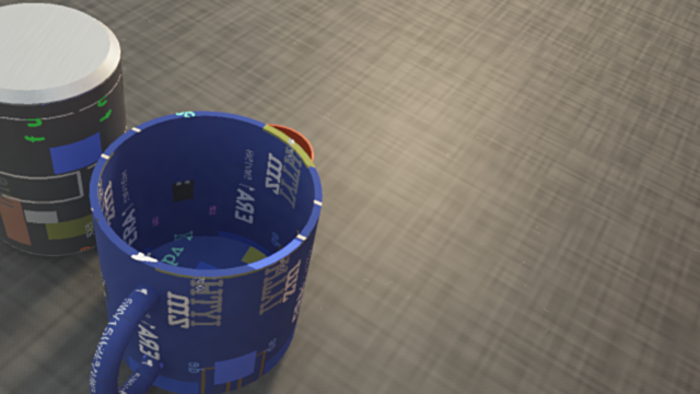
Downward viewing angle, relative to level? Around 45 degrees.
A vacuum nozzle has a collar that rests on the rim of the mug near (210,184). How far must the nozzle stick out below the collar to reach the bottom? Around 8.7 cm.
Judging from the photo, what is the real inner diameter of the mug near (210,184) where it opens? Around 8.9 cm.
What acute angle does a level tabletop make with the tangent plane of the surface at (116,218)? Around 90 degrees.
